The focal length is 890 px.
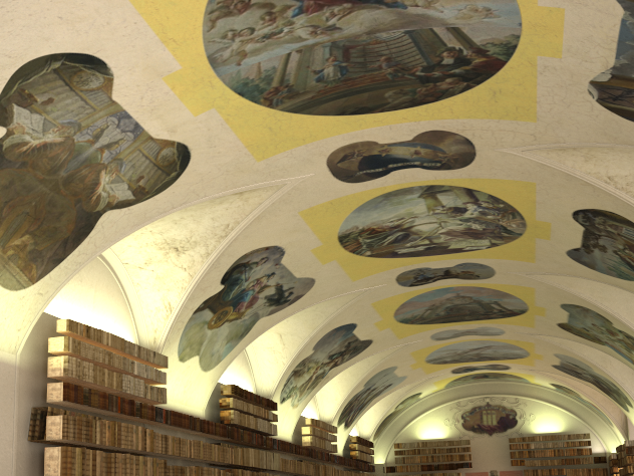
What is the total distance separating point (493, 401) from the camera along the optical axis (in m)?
40.2

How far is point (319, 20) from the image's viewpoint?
10.9 metres

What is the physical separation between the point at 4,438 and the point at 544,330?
1941cm

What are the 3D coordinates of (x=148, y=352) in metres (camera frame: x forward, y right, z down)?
(16.03, -3.07, 2.09)

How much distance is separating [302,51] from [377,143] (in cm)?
325

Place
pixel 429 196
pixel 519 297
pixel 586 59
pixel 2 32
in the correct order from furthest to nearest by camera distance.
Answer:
pixel 519 297 > pixel 429 196 > pixel 586 59 > pixel 2 32

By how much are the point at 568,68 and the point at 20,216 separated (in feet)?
23.9

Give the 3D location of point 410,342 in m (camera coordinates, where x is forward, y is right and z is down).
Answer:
(29.68, 3.13, 3.50)

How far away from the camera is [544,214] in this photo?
1712 cm

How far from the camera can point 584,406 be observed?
129 feet

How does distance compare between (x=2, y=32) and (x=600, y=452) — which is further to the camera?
(x=600, y=452)

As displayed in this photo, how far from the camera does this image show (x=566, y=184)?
1529 cm

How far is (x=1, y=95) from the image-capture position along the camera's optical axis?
393 inches

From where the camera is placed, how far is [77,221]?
41.6ft

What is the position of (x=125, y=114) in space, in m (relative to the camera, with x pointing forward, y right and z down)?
(11.51, -2.46, -1.58)

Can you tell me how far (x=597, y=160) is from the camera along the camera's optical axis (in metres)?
14.3

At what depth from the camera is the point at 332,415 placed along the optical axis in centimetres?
3177

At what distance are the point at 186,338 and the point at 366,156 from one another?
576 cm

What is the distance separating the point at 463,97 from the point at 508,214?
521cm

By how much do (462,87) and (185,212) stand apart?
17.5 feet

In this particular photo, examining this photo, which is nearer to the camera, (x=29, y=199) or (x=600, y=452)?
(x=29, y=199)

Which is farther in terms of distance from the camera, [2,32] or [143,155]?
[143,155]

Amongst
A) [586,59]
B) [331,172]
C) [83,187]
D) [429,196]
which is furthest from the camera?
[429,196]
